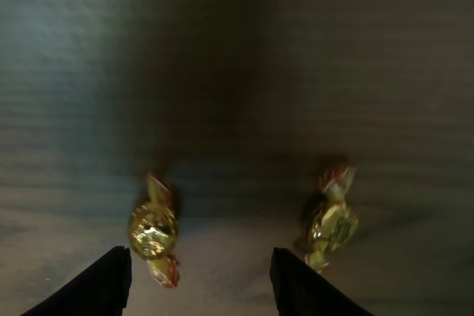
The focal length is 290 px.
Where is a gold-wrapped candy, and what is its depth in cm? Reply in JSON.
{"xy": [152, 226], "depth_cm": 11.3}
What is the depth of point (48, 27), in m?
0.095
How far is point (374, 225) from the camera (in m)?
0.141
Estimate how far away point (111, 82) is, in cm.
10.4
